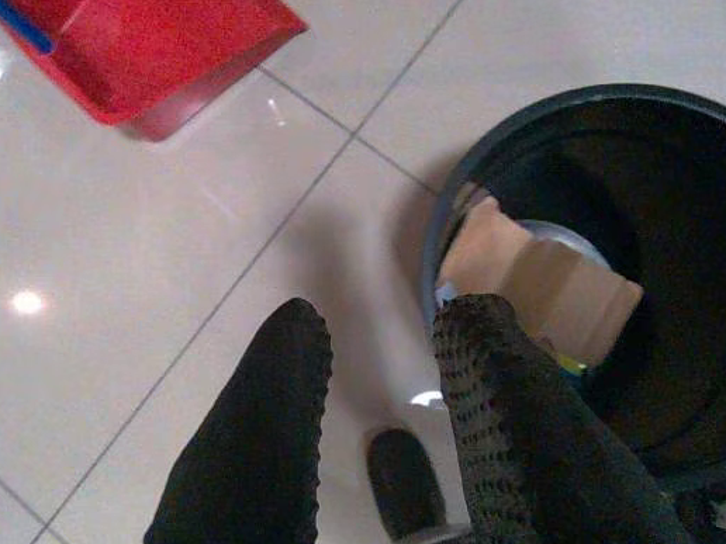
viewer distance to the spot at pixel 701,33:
601 mm.
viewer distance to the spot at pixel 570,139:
446 mm.
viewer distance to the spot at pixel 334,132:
615 mm.
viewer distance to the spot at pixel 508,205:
546 mm.
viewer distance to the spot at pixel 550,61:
608 mm.
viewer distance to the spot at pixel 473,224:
525 mm.
